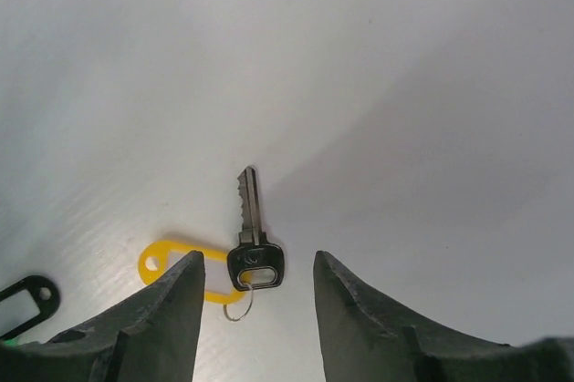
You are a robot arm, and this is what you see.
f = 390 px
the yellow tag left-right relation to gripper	left
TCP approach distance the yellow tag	0.6 in
